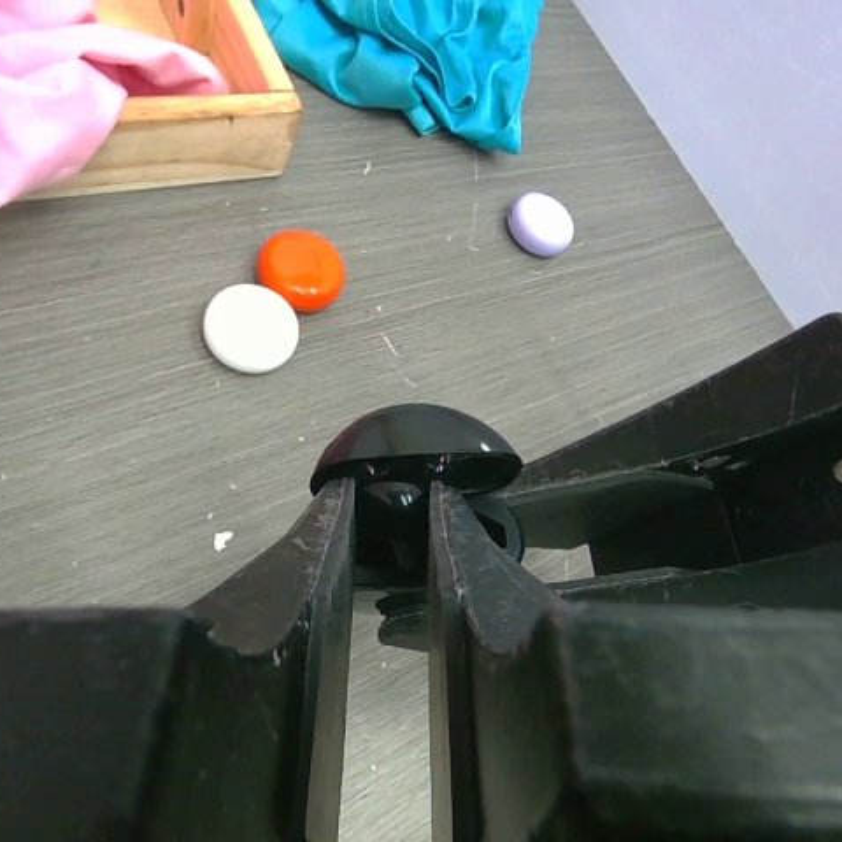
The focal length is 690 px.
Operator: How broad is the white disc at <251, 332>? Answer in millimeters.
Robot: around 48 millimeters
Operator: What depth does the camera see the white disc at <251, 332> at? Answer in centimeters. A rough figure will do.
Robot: around 35 centimeters
